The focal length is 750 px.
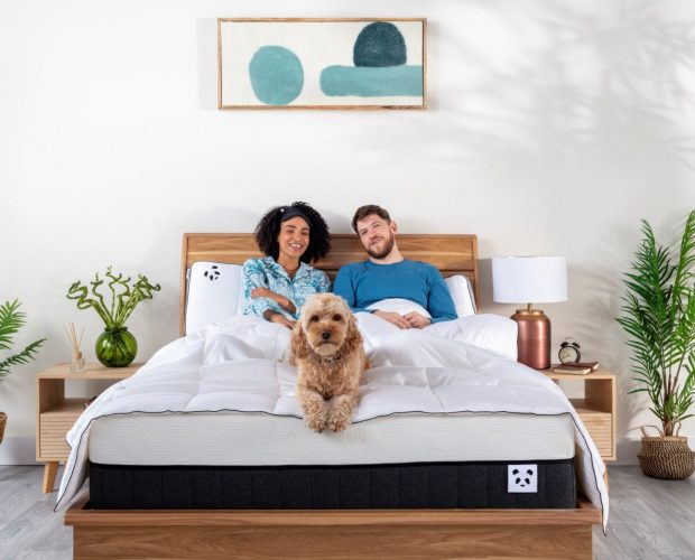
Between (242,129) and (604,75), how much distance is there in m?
2.07

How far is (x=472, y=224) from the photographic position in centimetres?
428

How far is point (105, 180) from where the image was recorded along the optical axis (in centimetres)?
422

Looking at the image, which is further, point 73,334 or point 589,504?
point 73,334

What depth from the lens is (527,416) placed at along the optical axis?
2238 millimetres

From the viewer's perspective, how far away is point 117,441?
2199 millimetres

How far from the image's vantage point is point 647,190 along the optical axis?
168 inches

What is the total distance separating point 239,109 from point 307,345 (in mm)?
2256

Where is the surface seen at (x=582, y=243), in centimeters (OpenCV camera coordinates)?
(133, -21, 427)

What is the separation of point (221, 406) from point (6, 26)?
3.03 metres

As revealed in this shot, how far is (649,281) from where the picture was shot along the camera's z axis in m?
3.97

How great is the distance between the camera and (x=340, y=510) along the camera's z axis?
2.19 metres

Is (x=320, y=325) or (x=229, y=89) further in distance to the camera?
(x=229, y=89)

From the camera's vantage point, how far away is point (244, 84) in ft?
13.8

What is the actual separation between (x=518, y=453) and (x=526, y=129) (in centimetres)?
252

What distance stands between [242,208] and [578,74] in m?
2.05

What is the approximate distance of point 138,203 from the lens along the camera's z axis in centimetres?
423

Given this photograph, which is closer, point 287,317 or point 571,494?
point 571,494

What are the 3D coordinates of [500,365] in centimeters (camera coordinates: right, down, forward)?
(56, 31, 276)

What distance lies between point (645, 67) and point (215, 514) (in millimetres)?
3483

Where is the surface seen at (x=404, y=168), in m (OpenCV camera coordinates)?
(0.32, -0.63, 4.27)
